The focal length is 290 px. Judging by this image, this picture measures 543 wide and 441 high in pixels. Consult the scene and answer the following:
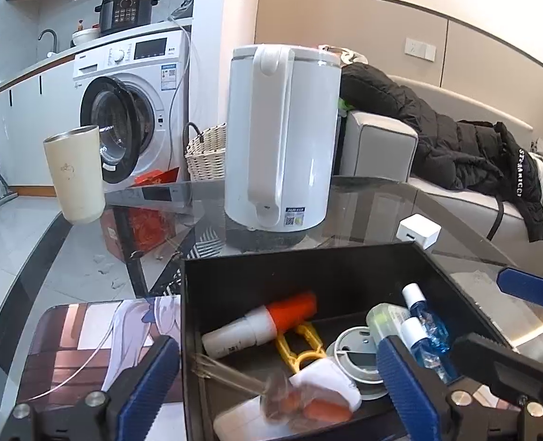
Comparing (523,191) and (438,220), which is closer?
(438,220)

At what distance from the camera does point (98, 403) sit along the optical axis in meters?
0.06

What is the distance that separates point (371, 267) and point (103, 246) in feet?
0.97

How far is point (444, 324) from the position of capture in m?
0.17

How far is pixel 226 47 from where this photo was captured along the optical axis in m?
1.01

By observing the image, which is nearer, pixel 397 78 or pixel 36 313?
pixel 36 313

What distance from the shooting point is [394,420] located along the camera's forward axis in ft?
0.32

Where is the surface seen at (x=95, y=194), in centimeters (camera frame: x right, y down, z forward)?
(-24.4, -4.4, 35.1)

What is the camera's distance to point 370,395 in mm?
155

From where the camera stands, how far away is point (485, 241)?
38.6cm

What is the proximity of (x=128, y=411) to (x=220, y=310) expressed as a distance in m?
0.13

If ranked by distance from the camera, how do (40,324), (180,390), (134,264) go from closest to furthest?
(180,390) < (40,324) < (134,264)

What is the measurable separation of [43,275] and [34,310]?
0.197ft

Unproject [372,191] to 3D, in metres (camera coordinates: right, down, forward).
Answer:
(0.187, -0.057, 0.516)

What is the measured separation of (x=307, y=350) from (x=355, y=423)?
0.11m

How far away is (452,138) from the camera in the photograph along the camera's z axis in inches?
38.53

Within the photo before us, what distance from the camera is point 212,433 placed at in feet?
0.42

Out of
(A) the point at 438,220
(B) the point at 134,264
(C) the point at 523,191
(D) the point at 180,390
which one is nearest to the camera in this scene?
(D) the point at 180,390

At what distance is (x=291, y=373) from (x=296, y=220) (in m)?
0.21

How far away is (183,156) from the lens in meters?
1.15

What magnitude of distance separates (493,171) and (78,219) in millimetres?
1247

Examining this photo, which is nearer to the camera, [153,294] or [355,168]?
[153,294]

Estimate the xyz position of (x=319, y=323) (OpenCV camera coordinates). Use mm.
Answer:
(38, 81, 216)
